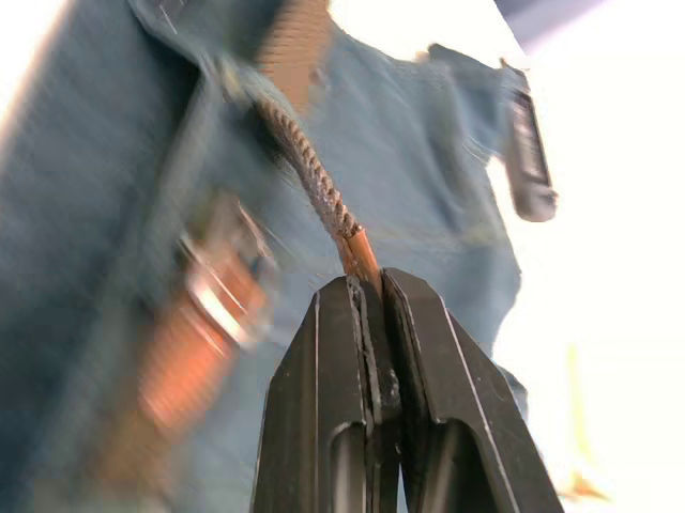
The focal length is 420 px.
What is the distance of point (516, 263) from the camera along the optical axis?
30.7 centimetres

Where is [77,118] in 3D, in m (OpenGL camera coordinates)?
(-0.084, 0.043, -0.131)

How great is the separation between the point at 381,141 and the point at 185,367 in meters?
0.202

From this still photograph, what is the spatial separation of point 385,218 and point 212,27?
0.467ft

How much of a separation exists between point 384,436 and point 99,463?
86mm

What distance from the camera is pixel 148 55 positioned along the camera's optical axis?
149mm

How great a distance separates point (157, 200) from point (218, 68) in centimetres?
5.4

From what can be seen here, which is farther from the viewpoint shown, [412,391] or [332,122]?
[332,122]

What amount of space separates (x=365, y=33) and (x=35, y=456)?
0.316 m

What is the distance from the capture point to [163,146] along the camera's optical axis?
0.144 metres

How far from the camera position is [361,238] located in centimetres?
8.9

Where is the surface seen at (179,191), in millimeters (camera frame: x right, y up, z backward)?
(-54, 21, -139)

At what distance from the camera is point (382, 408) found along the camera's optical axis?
6.0 centimetres

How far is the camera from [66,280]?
0.117 m

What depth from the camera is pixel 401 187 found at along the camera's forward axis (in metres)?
0.280

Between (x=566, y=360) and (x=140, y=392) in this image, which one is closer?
(x=140, y=392)

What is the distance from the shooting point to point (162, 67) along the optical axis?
0.150m

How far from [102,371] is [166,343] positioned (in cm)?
1.8

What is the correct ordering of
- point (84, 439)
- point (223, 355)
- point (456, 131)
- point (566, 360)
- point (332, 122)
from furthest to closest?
point (566, 360) → point (456, 131) → point (332, 122) → point (223, 355) → point (84, 439)

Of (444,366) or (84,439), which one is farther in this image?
(84,439)

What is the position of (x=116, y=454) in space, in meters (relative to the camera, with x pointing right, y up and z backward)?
(-0.059, -0.052, -0.108)

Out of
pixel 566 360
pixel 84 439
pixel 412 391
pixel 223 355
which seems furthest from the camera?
pixel 566 360

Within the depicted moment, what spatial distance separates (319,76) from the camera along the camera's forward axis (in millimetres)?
239
